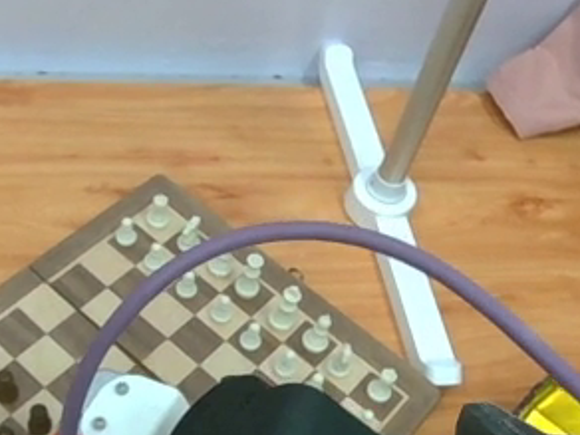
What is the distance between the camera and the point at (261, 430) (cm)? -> It's roughly 28.2 cm from the lens.
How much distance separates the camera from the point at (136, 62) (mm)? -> The depth is 820 mm.
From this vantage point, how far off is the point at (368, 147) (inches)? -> Estimated at 31.0 in.
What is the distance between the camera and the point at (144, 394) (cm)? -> Maybe 36.8 cm.
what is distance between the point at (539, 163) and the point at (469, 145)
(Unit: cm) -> About 7.0 cm apart.
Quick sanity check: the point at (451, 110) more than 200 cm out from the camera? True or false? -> false
